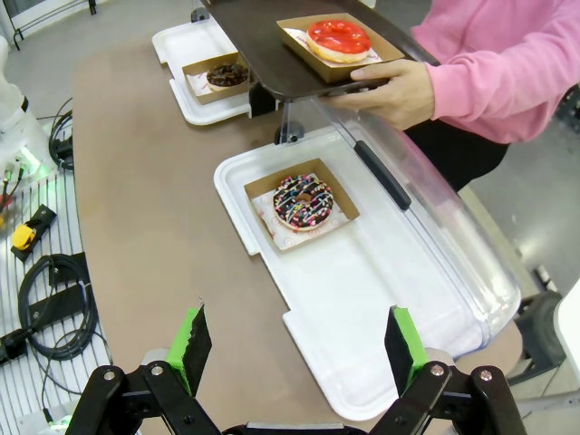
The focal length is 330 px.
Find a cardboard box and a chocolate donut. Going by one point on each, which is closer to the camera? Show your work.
Cardboard box: at (387, 52), depth ≈ 42.9 cm
Chocolate donut: at (303, 198), depth ≈ 50.4 cm
Compare the depths: 42.9 < 50.4
Answer: cardboard box
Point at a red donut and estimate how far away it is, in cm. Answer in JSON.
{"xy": [339, 41], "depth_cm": 39.2}
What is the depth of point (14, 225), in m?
0.651
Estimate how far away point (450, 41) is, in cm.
53.8
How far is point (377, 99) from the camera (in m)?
0.374
